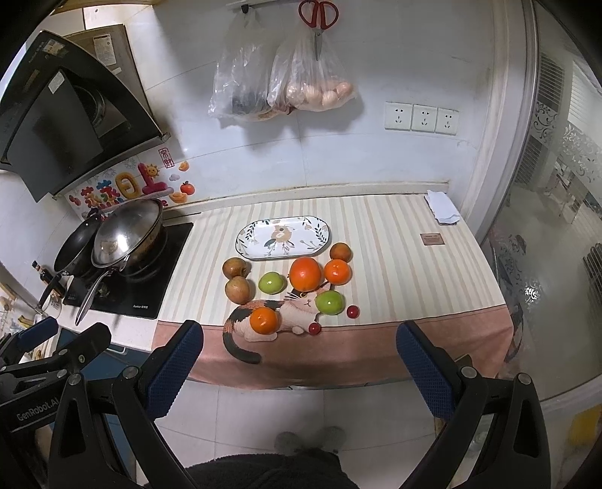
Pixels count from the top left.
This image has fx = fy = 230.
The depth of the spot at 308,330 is 499 mm.
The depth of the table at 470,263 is 546 mm.
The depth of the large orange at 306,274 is 533 mm.
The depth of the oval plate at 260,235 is 702 mm.
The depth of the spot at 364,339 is 469 mm.
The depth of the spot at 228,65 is 374 mm.
